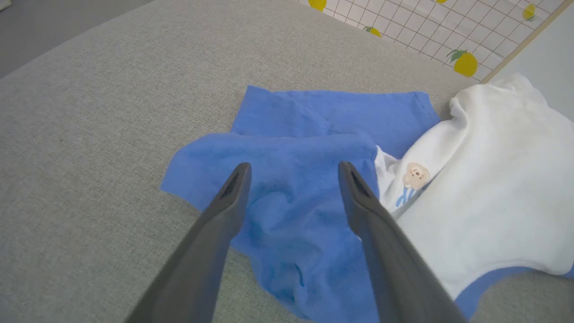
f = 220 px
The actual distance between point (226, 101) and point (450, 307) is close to 215 mm.
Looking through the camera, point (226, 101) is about 219 mm away.
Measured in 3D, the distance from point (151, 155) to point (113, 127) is 47 mm.
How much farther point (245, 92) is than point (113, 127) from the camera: 44 mm.
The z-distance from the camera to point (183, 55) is 248 mm.
